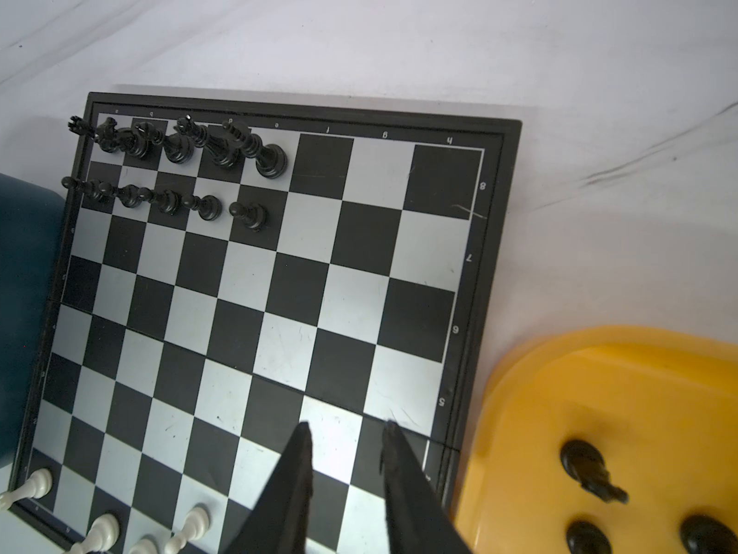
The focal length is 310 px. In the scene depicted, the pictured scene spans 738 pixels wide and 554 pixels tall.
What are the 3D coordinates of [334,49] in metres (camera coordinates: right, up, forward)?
(-0.025, 0.148, 0.206)

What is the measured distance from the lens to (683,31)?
167 millimetres

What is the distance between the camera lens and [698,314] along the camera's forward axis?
0.16m

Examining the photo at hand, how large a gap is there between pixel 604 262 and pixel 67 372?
364 mm

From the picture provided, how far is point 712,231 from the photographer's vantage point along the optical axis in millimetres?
163

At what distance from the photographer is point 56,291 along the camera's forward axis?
0.746 ft

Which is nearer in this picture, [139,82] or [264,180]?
[264,180]

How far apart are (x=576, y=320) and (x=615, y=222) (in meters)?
0.05

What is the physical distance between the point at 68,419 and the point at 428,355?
10.65 inches

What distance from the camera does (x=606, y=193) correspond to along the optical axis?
172 millimetres

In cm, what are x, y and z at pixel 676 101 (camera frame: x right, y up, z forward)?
(15.6, 8.4, 16.7)

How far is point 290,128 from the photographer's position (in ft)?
0.62

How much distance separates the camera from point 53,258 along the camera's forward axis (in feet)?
0.75

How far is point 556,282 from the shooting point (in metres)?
0.18

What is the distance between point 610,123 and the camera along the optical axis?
0.17 m

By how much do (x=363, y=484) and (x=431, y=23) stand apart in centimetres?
25.9

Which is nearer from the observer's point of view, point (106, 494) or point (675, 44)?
point (675, 44)

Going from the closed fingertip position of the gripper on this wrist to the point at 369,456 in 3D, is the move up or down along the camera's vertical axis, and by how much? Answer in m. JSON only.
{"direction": "down", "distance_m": 0.045}

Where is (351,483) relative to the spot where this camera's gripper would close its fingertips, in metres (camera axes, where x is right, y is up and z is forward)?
(-0.001, -0.059, 0.078)

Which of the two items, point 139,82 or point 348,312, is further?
point 139,82

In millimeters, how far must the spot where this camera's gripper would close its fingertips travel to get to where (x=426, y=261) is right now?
99

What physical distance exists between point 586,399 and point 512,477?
5.3 cm

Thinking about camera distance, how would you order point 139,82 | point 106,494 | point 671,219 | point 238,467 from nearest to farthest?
point 671,219, point 238,467, point 106,494, point 139,82

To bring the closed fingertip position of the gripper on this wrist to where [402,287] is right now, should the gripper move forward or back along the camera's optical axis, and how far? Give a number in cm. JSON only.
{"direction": "forward", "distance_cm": 7.6}

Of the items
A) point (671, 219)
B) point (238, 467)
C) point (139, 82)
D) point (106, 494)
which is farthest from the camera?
point (139, 82)

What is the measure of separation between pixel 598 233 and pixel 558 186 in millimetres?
30

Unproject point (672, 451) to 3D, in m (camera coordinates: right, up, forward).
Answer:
(0.141, -0.076, 0.161)
